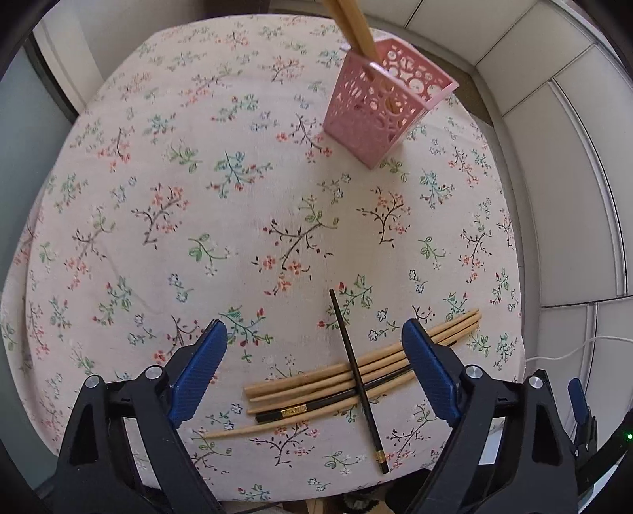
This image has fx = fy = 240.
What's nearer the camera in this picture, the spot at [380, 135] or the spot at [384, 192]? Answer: The spot at [380, 135] is closest.
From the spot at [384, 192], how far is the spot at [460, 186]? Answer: Just about 11.3cm.
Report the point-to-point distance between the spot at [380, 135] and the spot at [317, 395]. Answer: The distance is about 21.8cm.
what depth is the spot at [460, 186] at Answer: Around 24.8cm.
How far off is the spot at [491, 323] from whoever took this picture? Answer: That's 22.6cm.
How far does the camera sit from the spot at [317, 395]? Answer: Somewhere near 17.3cm.
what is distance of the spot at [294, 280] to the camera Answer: Somewhere near 18.9cm.
